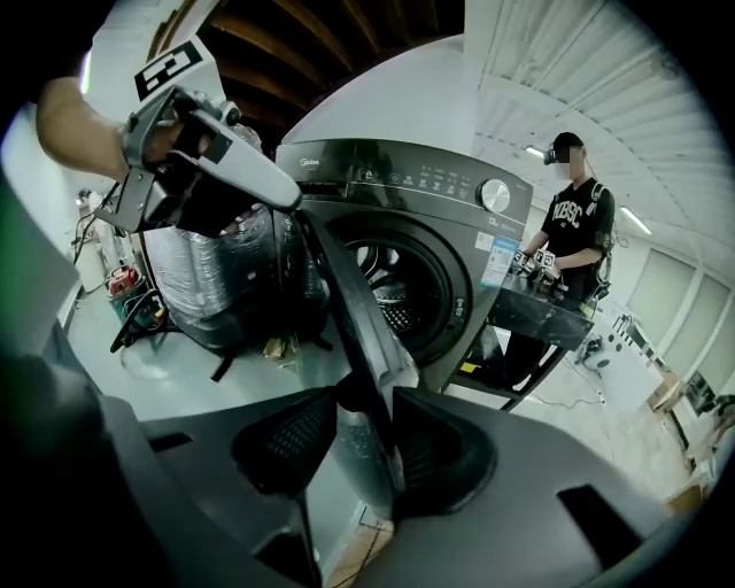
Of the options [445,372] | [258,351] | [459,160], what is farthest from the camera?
[258,351]

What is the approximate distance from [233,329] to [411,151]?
0.962 m

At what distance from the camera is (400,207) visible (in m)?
0.308

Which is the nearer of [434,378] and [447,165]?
[447,165]

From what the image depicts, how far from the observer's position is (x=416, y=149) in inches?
9.95

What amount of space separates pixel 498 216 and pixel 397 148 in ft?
0.770

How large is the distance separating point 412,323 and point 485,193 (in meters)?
0.394

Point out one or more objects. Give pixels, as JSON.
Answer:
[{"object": "person", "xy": [574, 229]}, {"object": "open drum", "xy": [402, 276]}]

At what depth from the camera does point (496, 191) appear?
0.247 metres

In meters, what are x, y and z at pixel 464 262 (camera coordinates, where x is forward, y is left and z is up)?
(0.333, -0.202, 0.081)

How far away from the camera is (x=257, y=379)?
2.220ft

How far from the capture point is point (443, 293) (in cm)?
39.2

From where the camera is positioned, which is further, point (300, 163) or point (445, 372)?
point (445, 372)

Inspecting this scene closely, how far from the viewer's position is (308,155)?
11.58 inches

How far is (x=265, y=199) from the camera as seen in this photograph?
102 millimetres

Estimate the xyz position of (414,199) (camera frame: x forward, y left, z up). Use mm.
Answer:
(296, -86, 192)

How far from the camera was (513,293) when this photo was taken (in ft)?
1.528

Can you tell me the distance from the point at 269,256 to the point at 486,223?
98.6 cm
